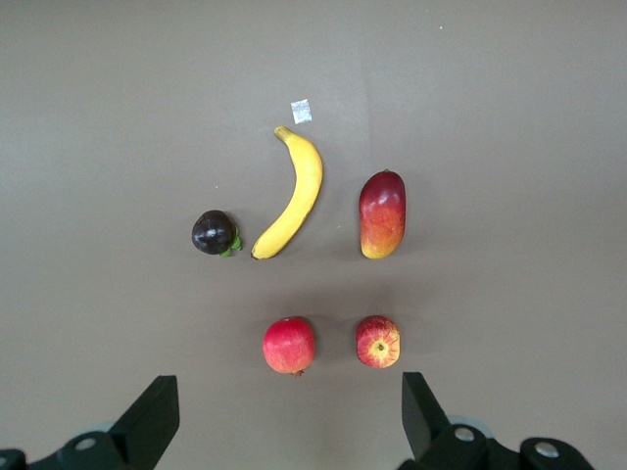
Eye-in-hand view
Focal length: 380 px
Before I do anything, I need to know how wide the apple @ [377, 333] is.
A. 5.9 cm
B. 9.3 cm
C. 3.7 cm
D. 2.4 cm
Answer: A.
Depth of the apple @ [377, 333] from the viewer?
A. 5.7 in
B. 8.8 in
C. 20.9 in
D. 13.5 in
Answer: C.
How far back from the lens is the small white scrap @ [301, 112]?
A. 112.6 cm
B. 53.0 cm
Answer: B.
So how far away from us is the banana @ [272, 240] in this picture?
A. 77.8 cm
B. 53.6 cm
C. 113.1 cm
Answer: B.
